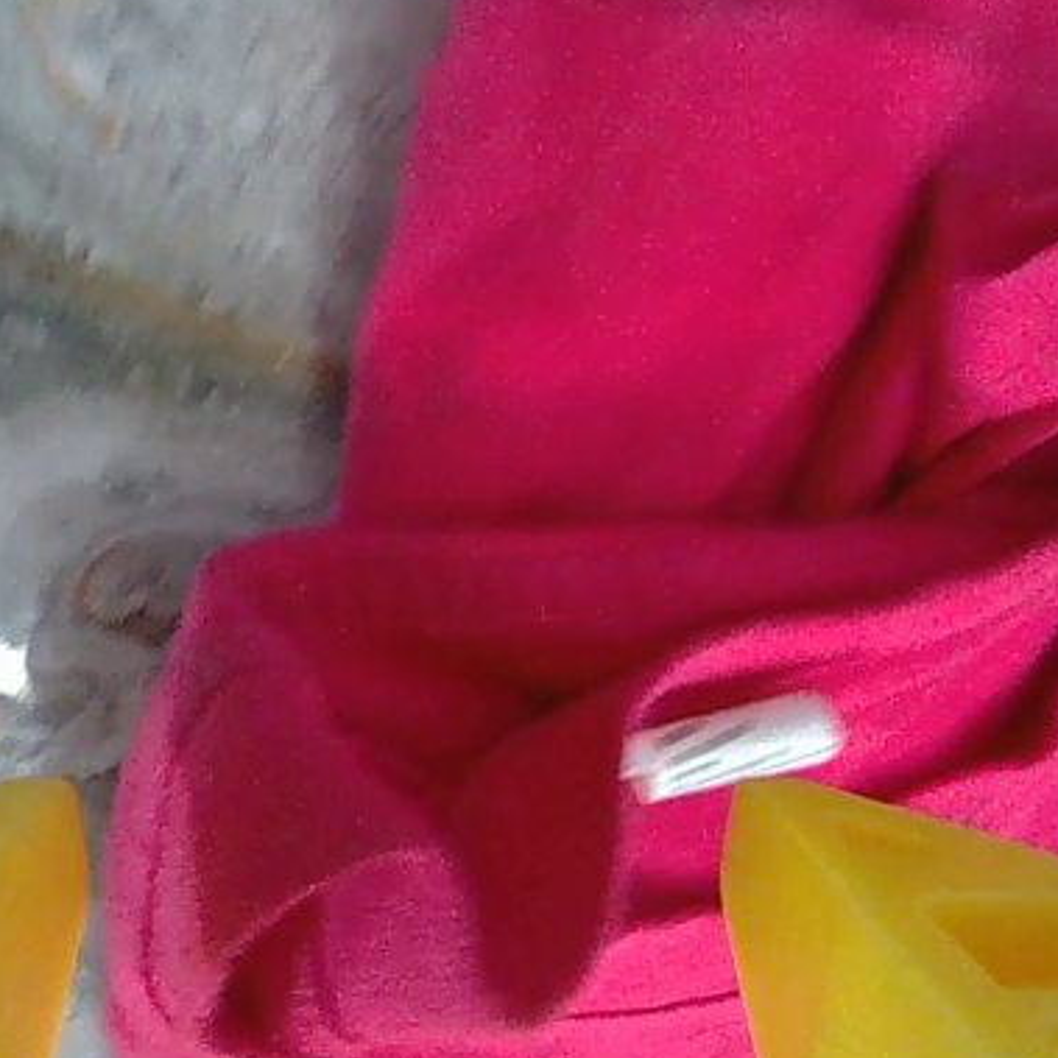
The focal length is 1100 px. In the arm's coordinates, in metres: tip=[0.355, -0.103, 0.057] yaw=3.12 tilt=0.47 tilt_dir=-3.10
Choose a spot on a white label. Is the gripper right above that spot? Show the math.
White label: at (727, 743)
Going straight down, the gripper lands at: (399, 835)
Error right in the image ~ 0.052 m
Error up in the image ~ -0.021 m, after correcting for the viewing angle (in raw pixels, the point is above the landing spot)
Image right, in the arm's axes = (cos(yaw), sin(yaw)) = (cos(3.12), sin(3.12)) = (-1.000, 0.022)
Image up, in the arm's axes = (-sin(yaw), cos(yaw)) = (-0.022, -1.000)
Move = error right * image right + error up * image up = 0.052 * (-1.000, 0.022) + (-0.021) * (-0.022, -1.000) = (-0.052, 0.022) m
Target = tip + move = (0.355, -0.103) + (-0.052, 0.022) = (0.303, -0.081) m
Length of the move = sqrt((-0.052)**2 + 0.022**2) = 0.056 m
Lined up (within 0.02 m)? 0.056 >= 0.02, so no
